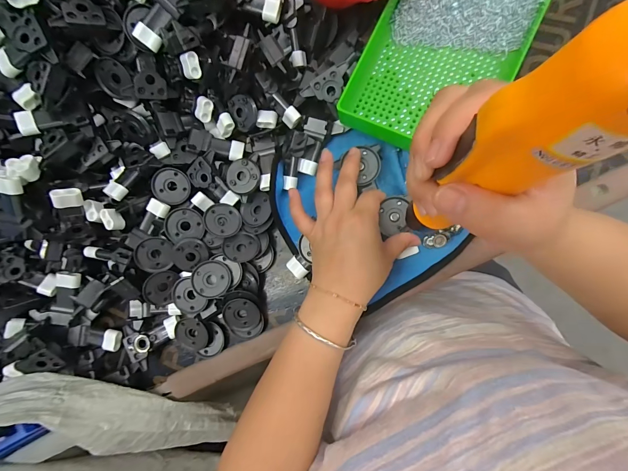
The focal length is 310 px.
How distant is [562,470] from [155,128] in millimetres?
451

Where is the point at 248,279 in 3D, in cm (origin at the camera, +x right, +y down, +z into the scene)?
(-7.6, 5.2, 36.1)

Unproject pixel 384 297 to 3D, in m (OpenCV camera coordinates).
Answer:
(0.075, 0.066, 0.331)

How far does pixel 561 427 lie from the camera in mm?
178

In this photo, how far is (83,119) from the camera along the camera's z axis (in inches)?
13.14

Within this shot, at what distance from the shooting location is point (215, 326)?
0.376m

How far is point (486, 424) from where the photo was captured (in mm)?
197

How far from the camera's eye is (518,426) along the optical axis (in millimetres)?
187

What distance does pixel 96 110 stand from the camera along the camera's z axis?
14.72 inches

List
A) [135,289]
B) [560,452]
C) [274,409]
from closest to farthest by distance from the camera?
[560,452] → [274,409] → [135,289]

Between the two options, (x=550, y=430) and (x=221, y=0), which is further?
(x=221, y=0)

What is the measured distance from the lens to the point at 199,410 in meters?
0.407

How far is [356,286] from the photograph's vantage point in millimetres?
269

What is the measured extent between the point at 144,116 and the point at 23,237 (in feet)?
0.587

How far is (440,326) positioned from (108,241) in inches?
15.62

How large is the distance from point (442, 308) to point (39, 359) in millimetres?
467

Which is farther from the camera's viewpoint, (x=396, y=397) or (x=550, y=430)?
(x=396, y=397)

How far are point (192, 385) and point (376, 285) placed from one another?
26.5 centimetres

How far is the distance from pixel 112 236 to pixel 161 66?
207 mm

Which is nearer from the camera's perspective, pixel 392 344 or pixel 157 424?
pixel 392 344

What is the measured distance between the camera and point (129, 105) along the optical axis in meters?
0.367

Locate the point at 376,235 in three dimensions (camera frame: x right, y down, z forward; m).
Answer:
(0.056, 0.000, 0.277)

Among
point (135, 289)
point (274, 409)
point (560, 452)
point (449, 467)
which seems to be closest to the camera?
point (560, 452)
